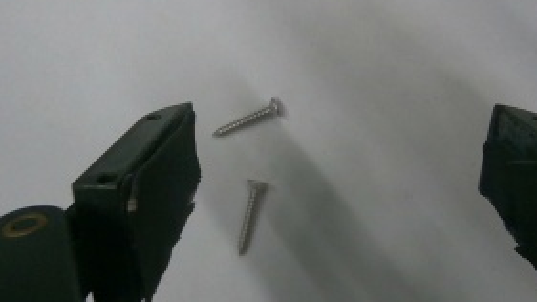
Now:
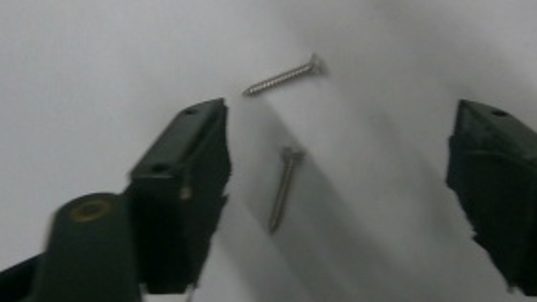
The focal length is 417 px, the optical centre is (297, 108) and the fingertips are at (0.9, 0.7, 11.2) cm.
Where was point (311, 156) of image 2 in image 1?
[274, 187]
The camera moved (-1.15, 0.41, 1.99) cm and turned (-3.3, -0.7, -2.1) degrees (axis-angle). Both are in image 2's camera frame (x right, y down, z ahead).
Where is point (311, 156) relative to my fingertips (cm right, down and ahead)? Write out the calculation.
Same point in image 1: (274, 187)
Lens distortion: small
With the camera's turn undone = (274, 187) rotated by (3.3, 0.7, 2.1) degrees = (277, 162)
Shift in x = 277 - 311 = -34 px
Pixels from centre = 277 - 297 = -20 px
Depth = (focal length * move right - pixels from centre * move ahead) / shift = (417 * (-1.15) - (-20) * 1.99) / (-34) = (-479.55 - (-39.8)) / (-34) = -439.75 / (-34) = 12.9 cm
Right of the camera = (x - centre x) * depth / focal length = (311 - 297) * 12.9 / 417 = 0.4 cm
Down from the camera = (y - centre y) * depth / focal length = (156 - 108) * 12.9 / 417 = 1.5 cm
Offset = (right, down, depth) - fingertips = (0.4, 1.5, 12.9) - (0.9, 0.7, 11.2) = (-0.5, 0.8, 1.7) cm
Between the fingers? maybe
